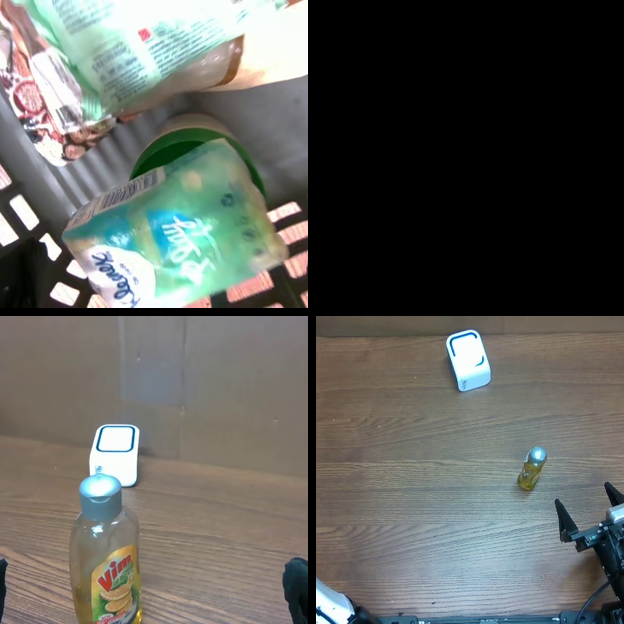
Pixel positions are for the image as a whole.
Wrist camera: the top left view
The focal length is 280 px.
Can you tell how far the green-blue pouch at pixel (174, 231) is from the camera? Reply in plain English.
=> Close to 100 millimeters.
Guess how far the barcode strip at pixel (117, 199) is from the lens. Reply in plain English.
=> 113 millimeters from the camera.
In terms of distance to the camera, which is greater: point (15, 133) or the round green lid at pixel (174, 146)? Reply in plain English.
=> I'd go with point (15, 133).
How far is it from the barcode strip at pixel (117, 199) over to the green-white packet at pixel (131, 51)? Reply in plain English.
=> 72 millimeters or so.
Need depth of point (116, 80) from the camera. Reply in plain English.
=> Somewhere near 139 millimeters.
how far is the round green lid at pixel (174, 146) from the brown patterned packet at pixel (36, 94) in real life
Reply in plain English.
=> Looks like 111 millimeters.
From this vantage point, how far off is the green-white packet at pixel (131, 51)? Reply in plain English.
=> Looks like 136 millimeters.
